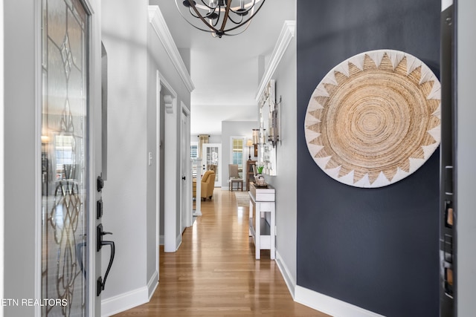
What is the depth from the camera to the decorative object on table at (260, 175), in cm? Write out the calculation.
Edges: (257, 165), (261, 186)
Physical span parallel to the image plane ≈ 27.9 cm
Span in pixels = √((261 - 257)² + (186 - 165)²) = 21 px
Focal length ≈ 290 px
Distance = focal length × physical span / span in pixels = 290 × 27.9 / 21 = 385.3 cm
